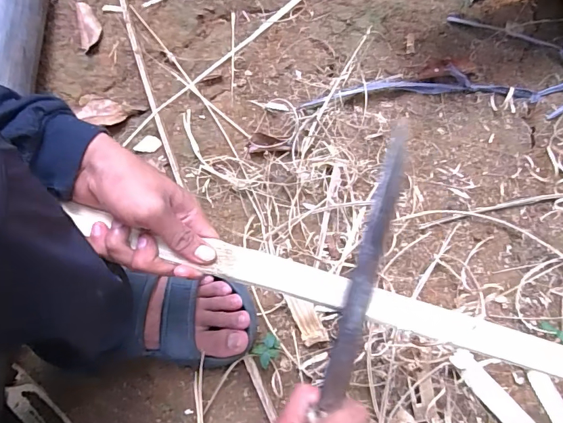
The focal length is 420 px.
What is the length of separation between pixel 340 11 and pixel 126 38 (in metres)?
0.34

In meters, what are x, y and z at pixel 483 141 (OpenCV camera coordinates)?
(0.283, -0.097, 0.572)

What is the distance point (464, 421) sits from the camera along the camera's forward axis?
476 millimetres

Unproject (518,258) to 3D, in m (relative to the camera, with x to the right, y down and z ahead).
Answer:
(0.304, 0.061, 0.522)

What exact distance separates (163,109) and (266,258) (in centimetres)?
36.5

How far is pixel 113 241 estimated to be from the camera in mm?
335

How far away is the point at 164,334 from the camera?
1.461ft

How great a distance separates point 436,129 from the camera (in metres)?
0.58

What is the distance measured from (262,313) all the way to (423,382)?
0.20m

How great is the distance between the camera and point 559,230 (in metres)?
0.53

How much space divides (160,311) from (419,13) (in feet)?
1.88

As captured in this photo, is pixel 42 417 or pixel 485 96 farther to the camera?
pixel 485 96

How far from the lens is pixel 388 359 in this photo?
0.49 metres

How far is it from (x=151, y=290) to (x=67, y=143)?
19.1 centimetres

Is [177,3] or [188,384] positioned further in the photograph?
[177,3]

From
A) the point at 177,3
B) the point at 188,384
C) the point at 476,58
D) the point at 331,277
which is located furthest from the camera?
the point at 177,3

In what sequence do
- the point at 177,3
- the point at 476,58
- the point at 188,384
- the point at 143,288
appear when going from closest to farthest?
the point at 143,288, the point at 188,384, the point at 476,58, the point at 177,3

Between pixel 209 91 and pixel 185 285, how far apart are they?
1.013 feet

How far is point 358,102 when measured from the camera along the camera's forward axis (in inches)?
23.64

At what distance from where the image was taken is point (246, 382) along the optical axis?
49.5cm

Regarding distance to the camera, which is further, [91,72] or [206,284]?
[91,72]

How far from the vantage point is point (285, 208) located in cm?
55.8

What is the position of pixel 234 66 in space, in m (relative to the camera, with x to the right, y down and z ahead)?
(-0.070, -0.219, 0.641)
